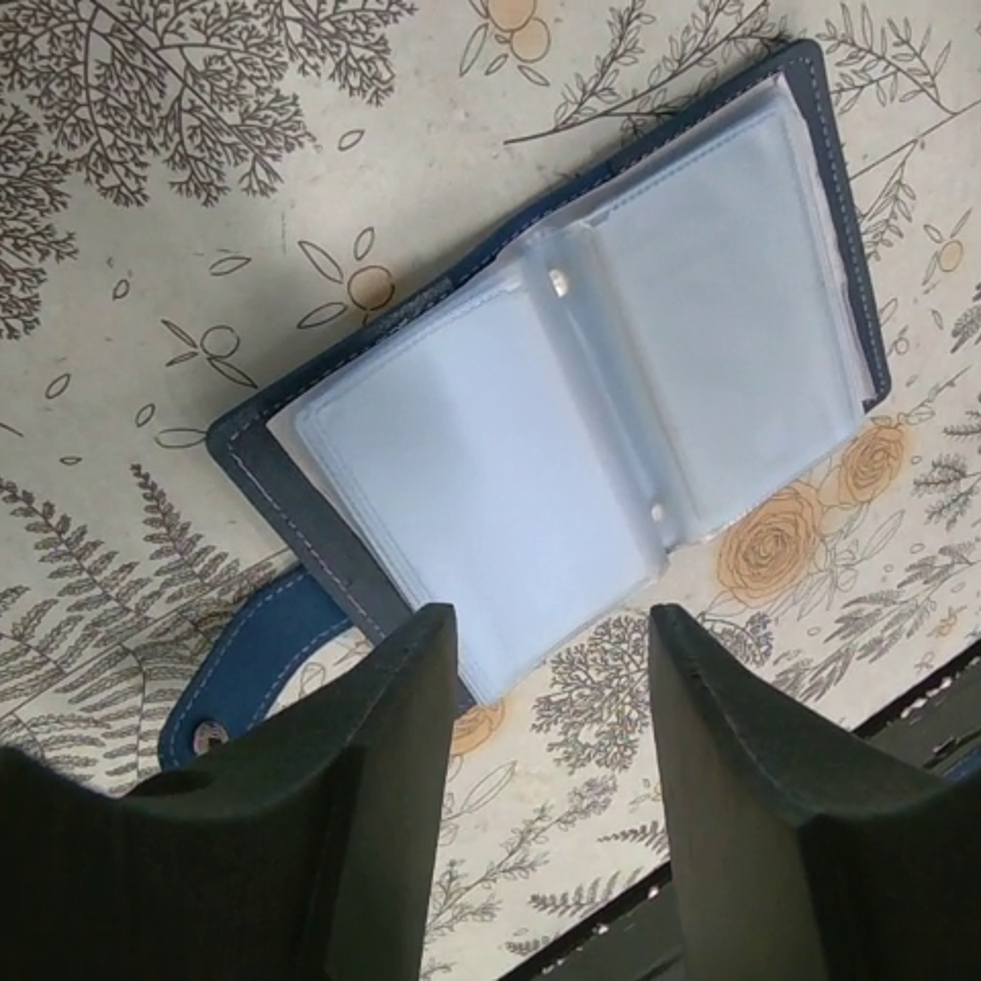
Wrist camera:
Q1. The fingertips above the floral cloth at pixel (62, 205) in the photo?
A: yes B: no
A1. B

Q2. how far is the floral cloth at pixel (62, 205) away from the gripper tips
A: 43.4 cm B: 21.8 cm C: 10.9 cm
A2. C

